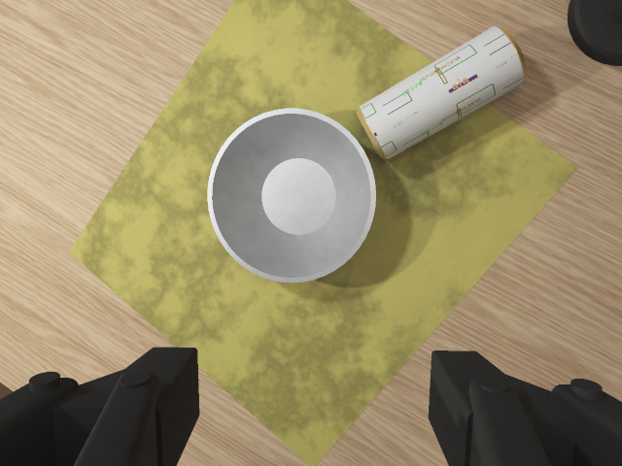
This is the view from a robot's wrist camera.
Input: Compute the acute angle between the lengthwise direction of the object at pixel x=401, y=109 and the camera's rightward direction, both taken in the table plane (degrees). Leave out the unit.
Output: 29
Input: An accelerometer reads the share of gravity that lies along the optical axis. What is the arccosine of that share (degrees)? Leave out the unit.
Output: 13
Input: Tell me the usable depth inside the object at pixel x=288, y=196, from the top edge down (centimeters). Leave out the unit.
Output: 4
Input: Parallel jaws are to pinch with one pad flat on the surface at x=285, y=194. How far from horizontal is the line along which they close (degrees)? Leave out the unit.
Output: 90
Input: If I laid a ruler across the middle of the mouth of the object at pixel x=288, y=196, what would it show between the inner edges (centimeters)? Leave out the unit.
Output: 15
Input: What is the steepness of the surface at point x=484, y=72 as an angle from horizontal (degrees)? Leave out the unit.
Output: 14
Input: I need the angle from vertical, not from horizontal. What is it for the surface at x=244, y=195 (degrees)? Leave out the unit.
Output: 46
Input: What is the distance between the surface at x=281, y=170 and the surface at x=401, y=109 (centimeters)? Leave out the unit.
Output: 13
